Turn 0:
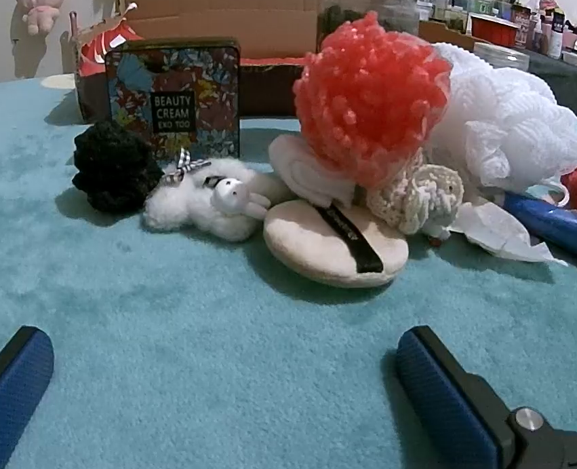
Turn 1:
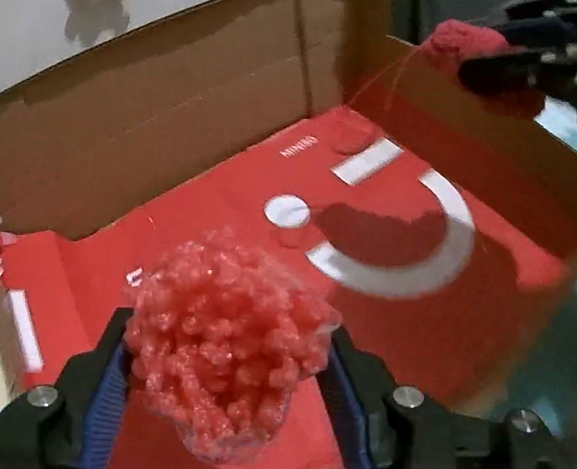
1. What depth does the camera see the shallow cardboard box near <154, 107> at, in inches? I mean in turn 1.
10.7
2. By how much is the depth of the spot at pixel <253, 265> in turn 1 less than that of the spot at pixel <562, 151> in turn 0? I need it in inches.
2.4
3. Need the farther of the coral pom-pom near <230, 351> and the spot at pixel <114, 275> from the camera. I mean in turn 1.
spot at pixel <114, 275>
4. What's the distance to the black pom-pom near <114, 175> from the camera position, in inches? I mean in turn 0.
6.2
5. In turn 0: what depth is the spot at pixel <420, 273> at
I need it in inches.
6.0
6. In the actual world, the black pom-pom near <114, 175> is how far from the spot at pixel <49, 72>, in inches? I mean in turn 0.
55.6
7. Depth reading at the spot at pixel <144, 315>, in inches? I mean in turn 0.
4.7
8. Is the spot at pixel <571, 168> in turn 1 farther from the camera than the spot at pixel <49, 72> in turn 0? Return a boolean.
false
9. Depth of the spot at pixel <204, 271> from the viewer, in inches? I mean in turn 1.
3.7
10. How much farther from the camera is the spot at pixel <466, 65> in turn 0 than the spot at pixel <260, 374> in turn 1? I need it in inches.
3.8
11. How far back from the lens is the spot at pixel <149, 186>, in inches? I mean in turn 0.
6.6
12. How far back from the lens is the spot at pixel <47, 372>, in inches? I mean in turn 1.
7.8
